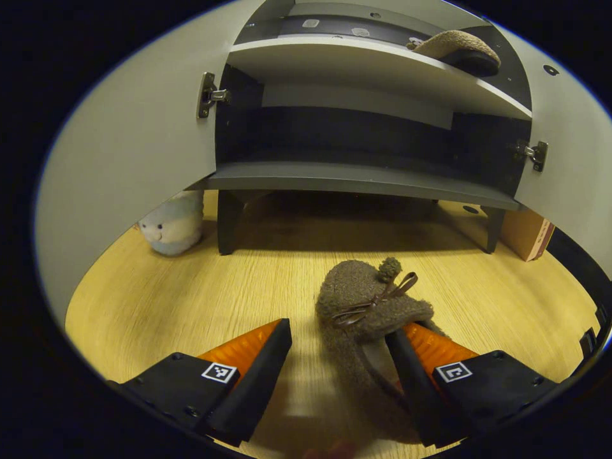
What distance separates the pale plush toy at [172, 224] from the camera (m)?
Estimated at 0.247 meters.
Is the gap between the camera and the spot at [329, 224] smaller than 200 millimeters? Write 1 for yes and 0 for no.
0
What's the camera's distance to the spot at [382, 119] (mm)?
It's 379 millimeters away.
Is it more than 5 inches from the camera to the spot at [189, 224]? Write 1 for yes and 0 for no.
1
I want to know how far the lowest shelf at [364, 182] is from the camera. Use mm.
Maybe 220 millimeters.
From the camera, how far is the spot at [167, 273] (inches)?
The spot at [167, 273] sits about 9.4 inches away.
